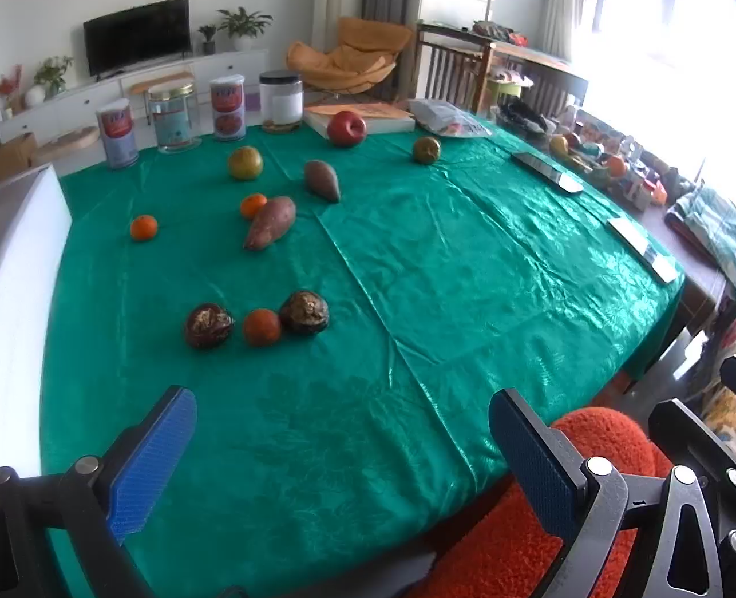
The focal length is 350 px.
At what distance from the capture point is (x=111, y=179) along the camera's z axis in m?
0.461

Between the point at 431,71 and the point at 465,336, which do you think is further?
the point at 431,71

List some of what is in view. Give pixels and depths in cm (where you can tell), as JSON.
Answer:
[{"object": "green tablecloth", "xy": [403, 309], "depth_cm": 33.7}, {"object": "white open box", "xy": [2, 309]}, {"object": "small orange", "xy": [262, 327], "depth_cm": 27.6}, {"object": "red apple", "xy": [347, 128], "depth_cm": 55.1}, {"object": "plastic bag", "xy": [446, 118], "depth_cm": 67.1}, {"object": "cluttered side table", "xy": [614, 161], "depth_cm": 77.0}]

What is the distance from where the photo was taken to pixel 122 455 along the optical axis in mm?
65

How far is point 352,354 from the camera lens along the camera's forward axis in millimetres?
296

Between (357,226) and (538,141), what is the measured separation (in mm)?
820

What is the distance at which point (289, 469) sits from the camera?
221 mm

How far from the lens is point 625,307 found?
0.384 m

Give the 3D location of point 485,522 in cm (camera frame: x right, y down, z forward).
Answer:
(8.6, 16.0, 20.6)

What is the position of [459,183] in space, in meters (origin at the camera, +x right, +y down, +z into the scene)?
(0.151, -0.185, 0.538)

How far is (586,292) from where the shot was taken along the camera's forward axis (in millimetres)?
392

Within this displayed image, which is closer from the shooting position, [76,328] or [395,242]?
[76,328]

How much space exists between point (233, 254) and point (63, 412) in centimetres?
24.5

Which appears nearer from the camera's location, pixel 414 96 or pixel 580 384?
pixel 580 384

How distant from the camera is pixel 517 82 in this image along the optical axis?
1782 mm

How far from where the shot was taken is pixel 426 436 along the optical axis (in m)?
0.251

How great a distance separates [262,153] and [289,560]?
0.570m

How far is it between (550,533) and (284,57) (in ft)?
10.744
